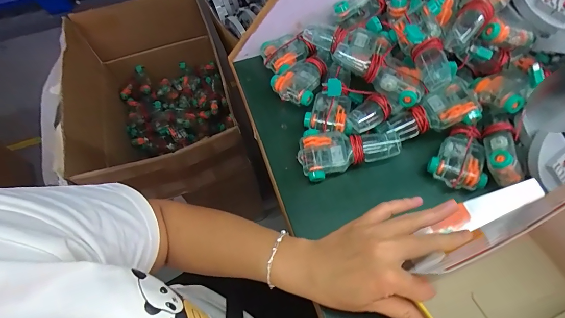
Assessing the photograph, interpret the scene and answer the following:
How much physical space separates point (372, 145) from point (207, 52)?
2.747ft

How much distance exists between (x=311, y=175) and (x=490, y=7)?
0.298 metres

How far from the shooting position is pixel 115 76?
40.36 inches

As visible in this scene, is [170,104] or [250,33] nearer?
[250,33]

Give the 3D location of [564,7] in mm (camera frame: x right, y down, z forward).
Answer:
(361, -193, 402)

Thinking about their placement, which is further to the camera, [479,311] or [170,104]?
[170,104]

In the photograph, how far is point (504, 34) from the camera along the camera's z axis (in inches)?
15.40

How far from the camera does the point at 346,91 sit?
43.8cm

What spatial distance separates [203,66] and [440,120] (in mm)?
901

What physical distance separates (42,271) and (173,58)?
3.245 ft

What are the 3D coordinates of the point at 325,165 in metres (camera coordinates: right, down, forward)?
(0.053, 0.008, 0.388)

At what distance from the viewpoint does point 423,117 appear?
0.403 meters

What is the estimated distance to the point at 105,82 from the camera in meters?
1.027

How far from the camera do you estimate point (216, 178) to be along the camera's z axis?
77.0cm

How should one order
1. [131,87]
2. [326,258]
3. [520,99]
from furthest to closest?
[131,87], [520,99], [326,258]

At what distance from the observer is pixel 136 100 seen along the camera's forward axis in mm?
1056

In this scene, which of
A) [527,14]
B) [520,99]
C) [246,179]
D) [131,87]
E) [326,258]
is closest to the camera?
[326,258]

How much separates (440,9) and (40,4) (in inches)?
81.62

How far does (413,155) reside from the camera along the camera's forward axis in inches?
16.44

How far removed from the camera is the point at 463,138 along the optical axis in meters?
0.400

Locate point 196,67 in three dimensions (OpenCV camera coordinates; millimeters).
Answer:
(-300, -321, 1090)

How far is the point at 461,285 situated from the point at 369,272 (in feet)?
0.404

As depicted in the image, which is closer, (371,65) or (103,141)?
(371,65)
